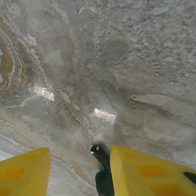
Align with the black earbud near (102, 178): left or right?

right

